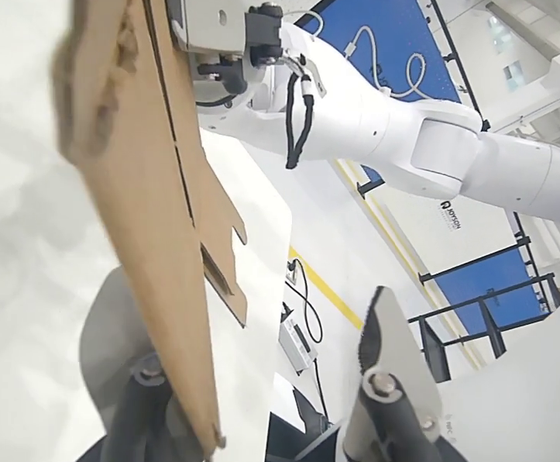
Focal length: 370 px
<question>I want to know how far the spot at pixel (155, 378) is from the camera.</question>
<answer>approximately 0.083 m</answer>
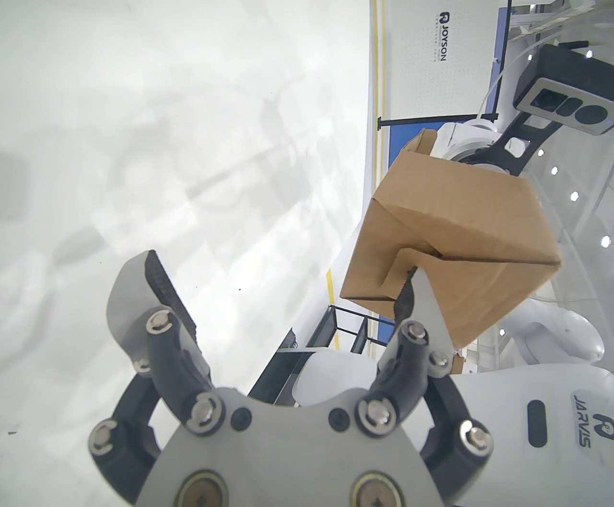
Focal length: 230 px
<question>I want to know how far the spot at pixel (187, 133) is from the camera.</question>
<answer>approximately 0.192 m</answer>
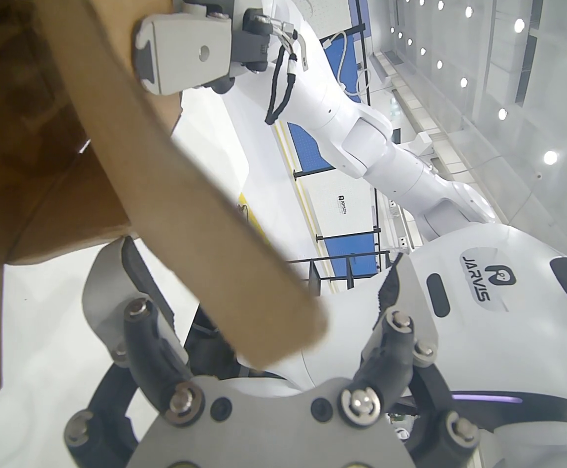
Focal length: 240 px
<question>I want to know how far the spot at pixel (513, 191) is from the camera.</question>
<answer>approximately 3.634 m</answer>
